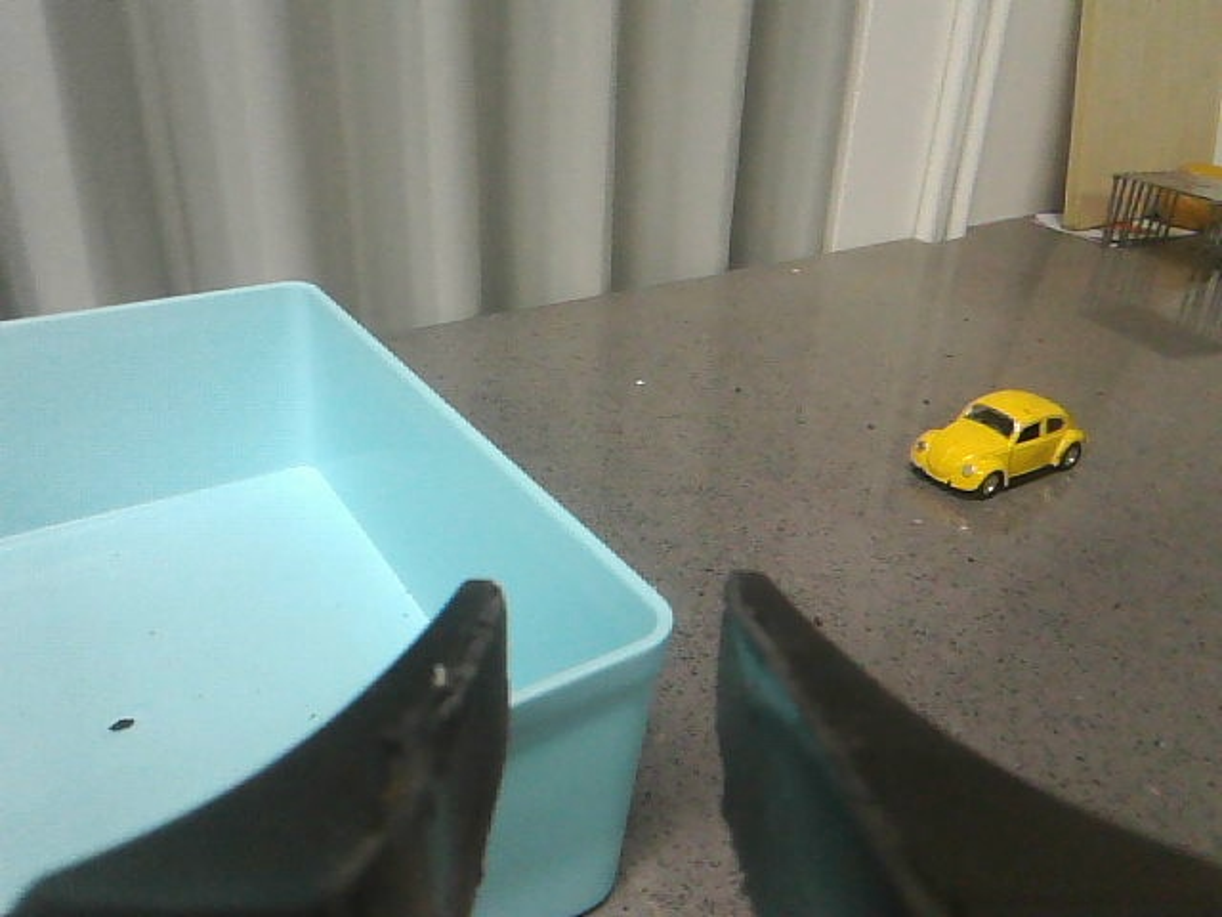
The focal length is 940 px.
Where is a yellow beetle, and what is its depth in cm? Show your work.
Location: (1007, 434)
Edge pixels: (920, 470), (1070, 416)
Apparent span = √((1070 − 920)² + (470 − 416)²) = 159 px
True span ≈ 9.0 cm
Distance from the camera = focal length × true span / apparent span = 940 × 9.0 / 159 = 53.2 cm
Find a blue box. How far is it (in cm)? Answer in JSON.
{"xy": [243, 505], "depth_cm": 45.5}
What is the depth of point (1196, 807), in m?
0.33
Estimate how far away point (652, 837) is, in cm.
30.8
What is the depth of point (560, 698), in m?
0.22
